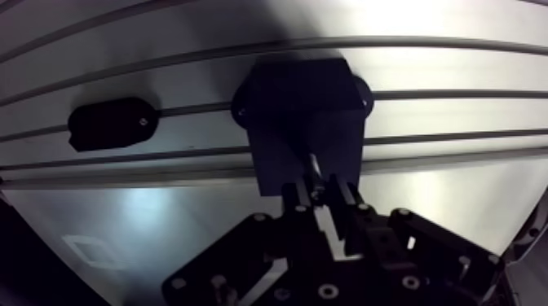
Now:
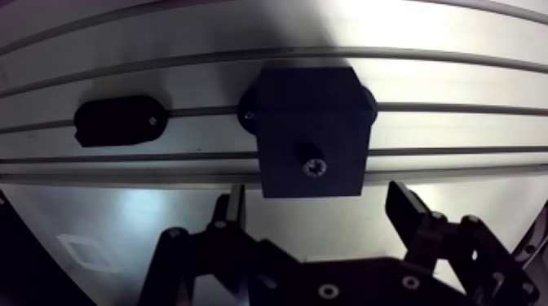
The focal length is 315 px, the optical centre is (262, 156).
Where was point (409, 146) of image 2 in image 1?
[407, 133]
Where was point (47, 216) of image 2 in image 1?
[50, 218]
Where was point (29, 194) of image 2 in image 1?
[31, 199]
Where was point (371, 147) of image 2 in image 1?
[368, 137]
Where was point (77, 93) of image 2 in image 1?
[69, 99]
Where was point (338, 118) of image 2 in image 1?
[330, 115]
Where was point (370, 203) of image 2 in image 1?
[369, 191]
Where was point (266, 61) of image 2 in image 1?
[255, 56]
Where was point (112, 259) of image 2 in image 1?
[118, 256]
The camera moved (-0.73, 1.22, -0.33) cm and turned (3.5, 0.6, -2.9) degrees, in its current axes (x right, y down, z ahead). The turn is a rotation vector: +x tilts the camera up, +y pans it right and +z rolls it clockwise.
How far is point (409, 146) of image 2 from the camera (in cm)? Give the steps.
In image 1: (407, 133)
Lens distortion: too large to triangulate
Estimated depth ≈ 27.8 cm
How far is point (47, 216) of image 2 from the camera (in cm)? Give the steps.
In image 1: (50, 218)
Lens distortion: too large to triangulate
Estimated depth ≈ 38.2 cm
